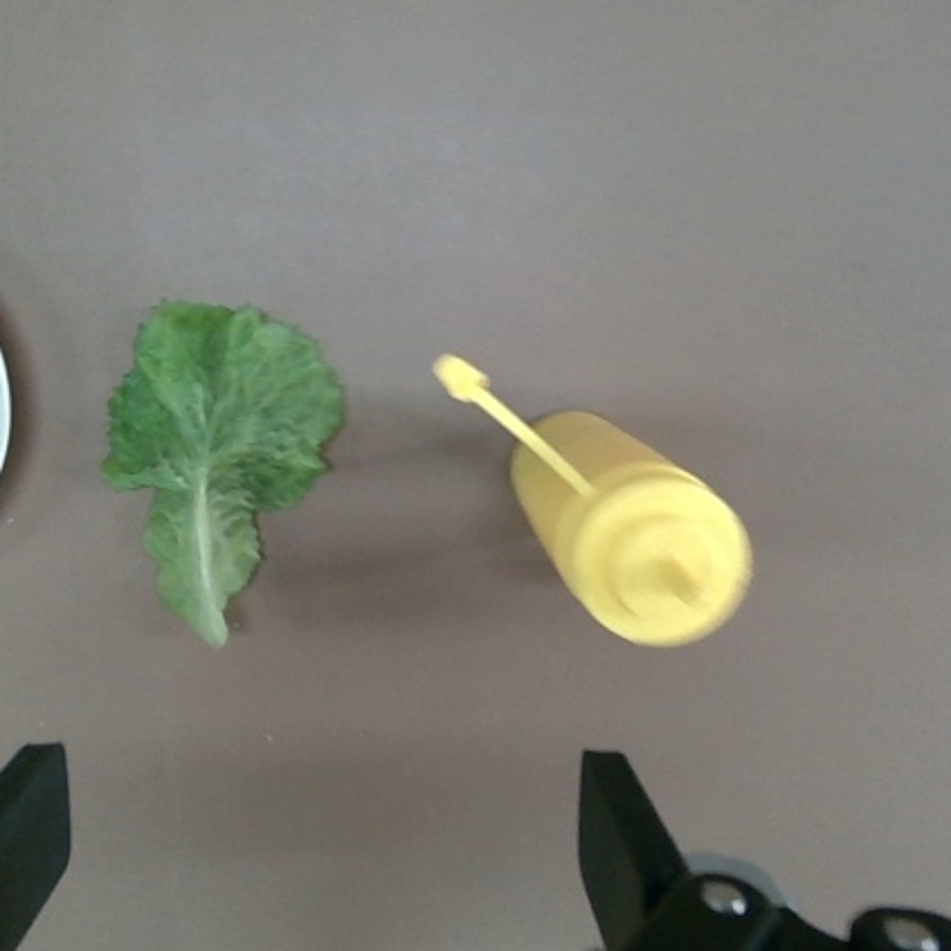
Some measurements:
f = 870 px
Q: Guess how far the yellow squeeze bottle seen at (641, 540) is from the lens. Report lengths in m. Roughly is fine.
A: 0.30 m.
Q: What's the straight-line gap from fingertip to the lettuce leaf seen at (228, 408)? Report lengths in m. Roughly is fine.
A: 0.30 m.
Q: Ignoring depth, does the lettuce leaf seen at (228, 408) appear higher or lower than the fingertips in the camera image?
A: Higher.
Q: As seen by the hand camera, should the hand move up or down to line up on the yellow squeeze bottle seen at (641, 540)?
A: Up.
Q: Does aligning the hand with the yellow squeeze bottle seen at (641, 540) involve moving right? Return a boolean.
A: True
